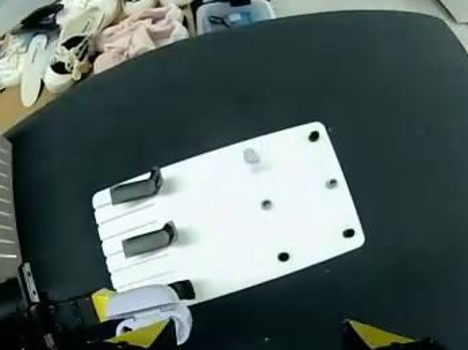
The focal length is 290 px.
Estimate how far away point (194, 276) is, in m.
0.307
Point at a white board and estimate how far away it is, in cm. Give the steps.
Position in the image: (252, 202)
Endpoints: (205, 154), (247, 287)
Span in the image = √((247 - 205)² + (287 - 154)²) = 139 px
Actual span ≈ 15.9 cm
Distance from the camera = focal length · actual span / span in the image = 290 · 15.9 / 139 = 33.2 cm
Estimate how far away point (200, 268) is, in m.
0.308
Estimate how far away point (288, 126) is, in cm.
33.9
